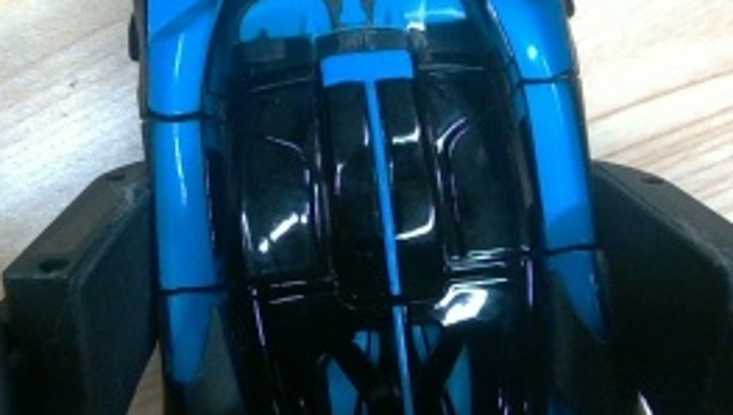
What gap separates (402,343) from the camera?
0.249ft

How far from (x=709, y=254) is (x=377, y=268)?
3.7cm

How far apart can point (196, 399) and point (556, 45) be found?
67mm

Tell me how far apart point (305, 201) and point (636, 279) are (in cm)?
4.3

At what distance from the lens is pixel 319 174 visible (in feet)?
0.25

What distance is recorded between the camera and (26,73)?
4.22 inches

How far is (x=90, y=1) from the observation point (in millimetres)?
110

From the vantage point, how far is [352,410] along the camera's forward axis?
76 mm

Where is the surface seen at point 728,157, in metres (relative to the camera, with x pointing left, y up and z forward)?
(-0.067, 0.009, 0.117)

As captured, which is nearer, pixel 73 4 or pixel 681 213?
pixel 681 213

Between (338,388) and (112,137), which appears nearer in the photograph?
(338,388)

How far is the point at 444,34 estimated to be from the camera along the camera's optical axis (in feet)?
0.27

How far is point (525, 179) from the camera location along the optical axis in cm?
8.1

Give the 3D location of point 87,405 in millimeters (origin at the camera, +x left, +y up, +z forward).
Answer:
(31, -22, 66)

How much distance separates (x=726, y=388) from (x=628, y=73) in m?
0.07

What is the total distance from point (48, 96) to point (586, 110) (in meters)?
0.10

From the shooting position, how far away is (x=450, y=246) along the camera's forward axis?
3.07 inches

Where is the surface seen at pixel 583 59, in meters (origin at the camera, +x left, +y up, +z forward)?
(-0.041, 0.028, 0.116)

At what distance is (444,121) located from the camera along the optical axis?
0.08 metres

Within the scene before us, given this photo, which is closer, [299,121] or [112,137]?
[299,121]
